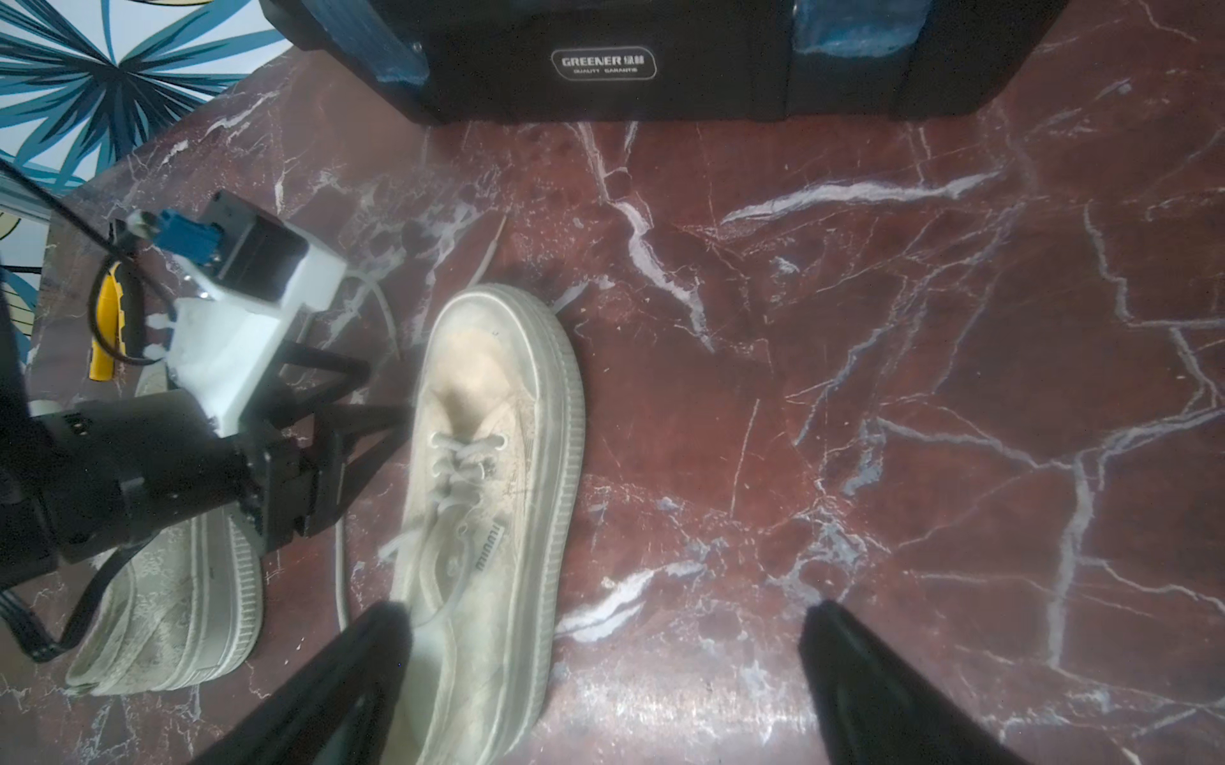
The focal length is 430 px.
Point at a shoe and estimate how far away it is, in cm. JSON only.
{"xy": [495, 460], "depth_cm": 23.4}
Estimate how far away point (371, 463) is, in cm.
26.3
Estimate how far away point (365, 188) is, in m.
0.372
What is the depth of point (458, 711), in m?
0.204
